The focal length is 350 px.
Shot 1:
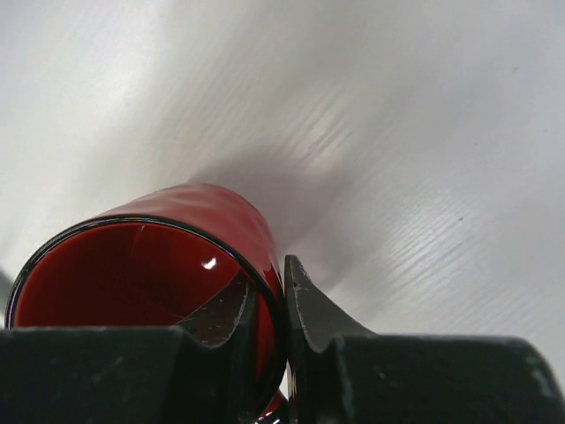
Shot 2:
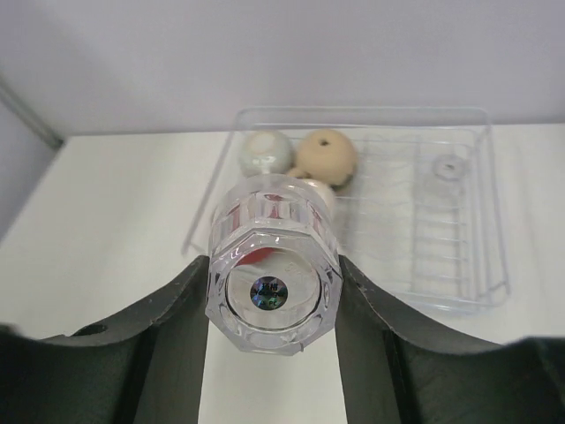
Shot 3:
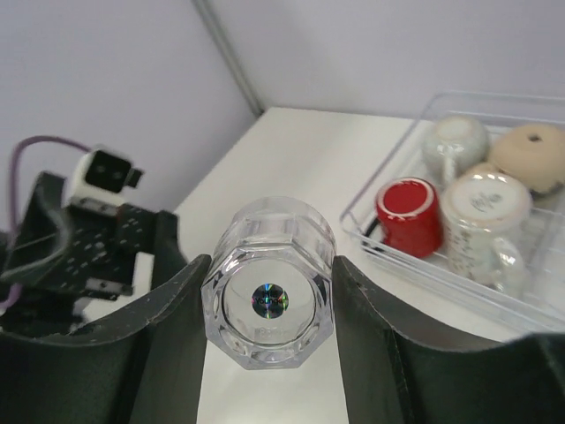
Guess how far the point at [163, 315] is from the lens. About 8.3cm.
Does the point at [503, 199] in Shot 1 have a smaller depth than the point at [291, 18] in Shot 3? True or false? True.
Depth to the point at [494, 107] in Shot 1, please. About 15.8cm.
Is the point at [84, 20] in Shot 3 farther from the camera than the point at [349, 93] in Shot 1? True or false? True.
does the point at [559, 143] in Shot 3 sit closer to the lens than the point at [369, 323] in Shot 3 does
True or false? False.
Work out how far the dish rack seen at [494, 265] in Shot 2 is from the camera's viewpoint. About 49.9cm.
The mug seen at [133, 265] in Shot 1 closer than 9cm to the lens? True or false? False.
